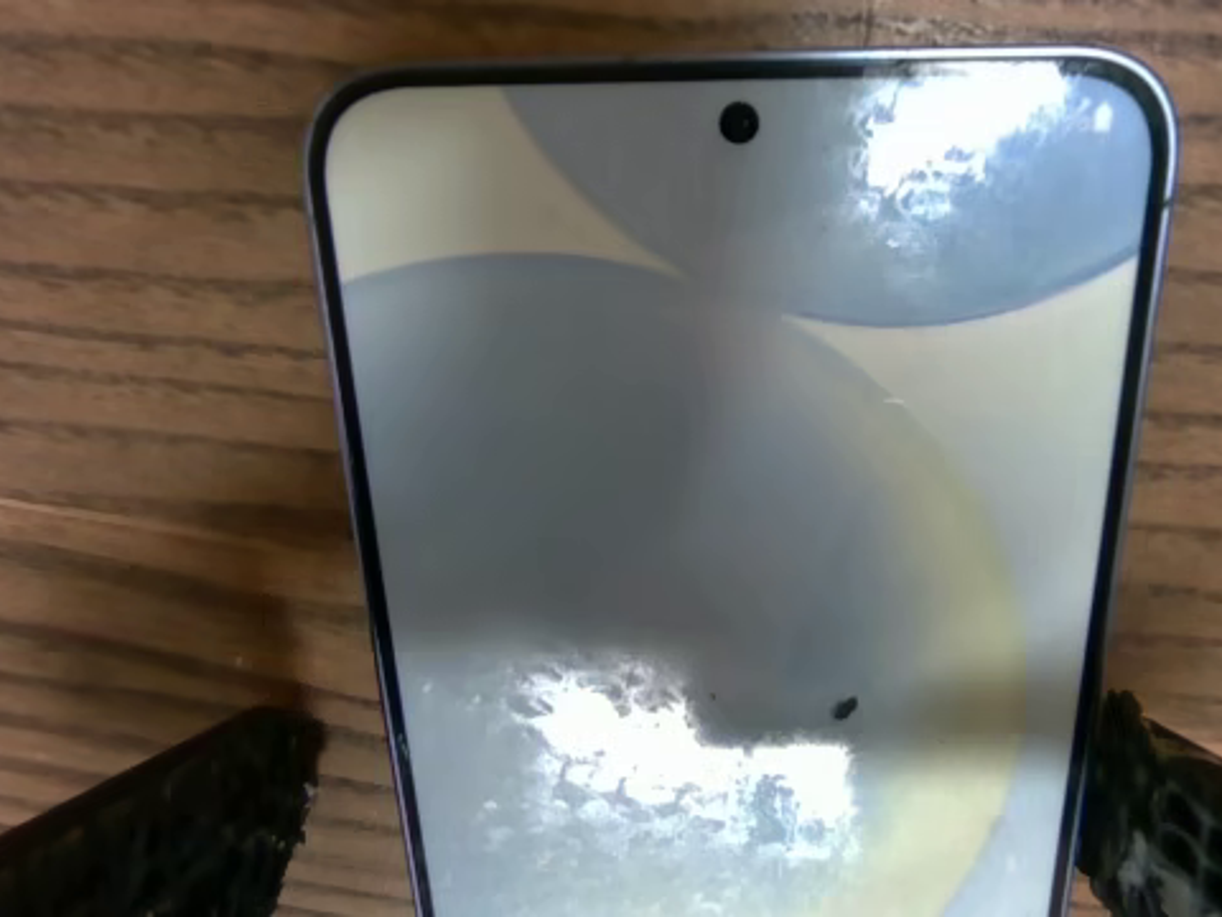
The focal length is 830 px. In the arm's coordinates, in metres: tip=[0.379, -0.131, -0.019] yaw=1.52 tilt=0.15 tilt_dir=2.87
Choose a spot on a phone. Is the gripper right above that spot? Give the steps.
Phone: at (737, 459)
Going straight down, the gripper lands at: (693, 753)
Error right in the image ≈ 0.004 m
Error up in the image ≈ 0.038 m
Image right, in the arm's axes = (cos(yaw), sin(yaw)) = (cos(1.52), sin(1.52)) = (0.051, 0.999)
Image up, in the arm's axes = (-sin(yaw), cos(yaw)) = (-0.999, 0.051)
Move = error right * image right + error up * image up = 0.004 * (0.051, 0.999) + 0.038 * (-0.999, 0.051) = (-0.038, 0.006) m
Goal = tip + move = (0.379, -0.131) + (-0.038, 0.006) = (0.341, -0.125) m
Length of the move = sqrt((-0.038)^2 + 0.006^2) = 0.038 m
Lined up (within 0.02 m)? 0.038 >= 0.02, so no
